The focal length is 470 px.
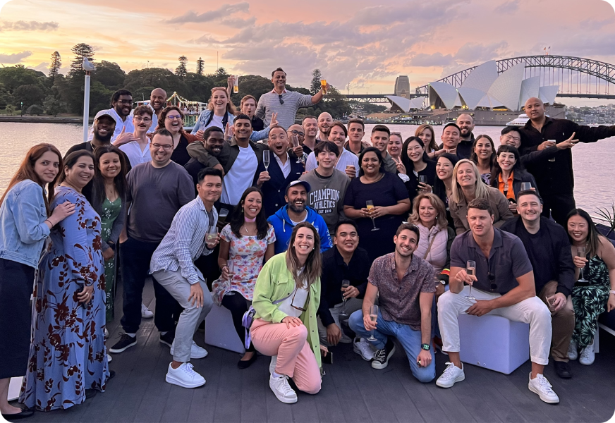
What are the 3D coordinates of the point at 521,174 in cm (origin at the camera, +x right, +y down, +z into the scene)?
(190, -33, 421)

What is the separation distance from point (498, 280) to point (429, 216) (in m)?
0.76

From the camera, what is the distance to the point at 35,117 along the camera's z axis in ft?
121

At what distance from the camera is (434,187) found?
14.3 ft

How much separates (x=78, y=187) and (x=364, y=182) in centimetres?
239

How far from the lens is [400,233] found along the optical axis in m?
3.34

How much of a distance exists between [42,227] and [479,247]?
109 inches

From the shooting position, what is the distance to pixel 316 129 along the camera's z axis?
17.5 ft

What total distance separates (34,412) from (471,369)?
282cm

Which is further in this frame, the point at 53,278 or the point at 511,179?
the point at 511,179

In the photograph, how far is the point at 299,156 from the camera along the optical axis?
4.63m

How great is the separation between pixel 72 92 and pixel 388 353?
41.8 m

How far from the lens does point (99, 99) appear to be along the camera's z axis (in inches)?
1556

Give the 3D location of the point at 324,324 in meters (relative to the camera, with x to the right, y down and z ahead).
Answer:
(0.12, 0.85, 3.58)

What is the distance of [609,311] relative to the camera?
355 cm

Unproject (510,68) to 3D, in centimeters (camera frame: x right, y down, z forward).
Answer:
(2301, -1623, 5369)

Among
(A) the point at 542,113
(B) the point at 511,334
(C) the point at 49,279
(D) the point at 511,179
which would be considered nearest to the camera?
(C) the point at 49,279

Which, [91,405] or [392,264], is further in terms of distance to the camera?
[392,264]

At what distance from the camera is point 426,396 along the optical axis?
302 centimetres

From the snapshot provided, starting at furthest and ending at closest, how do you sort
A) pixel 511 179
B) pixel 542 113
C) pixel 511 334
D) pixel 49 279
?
pixel 542 113
pixel 511 179
pixel 511 334
pixel 49 279

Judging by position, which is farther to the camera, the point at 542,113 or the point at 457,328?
the point at 542,113

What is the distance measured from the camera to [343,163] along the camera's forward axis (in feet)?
15.7

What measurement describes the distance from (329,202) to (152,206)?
154cm
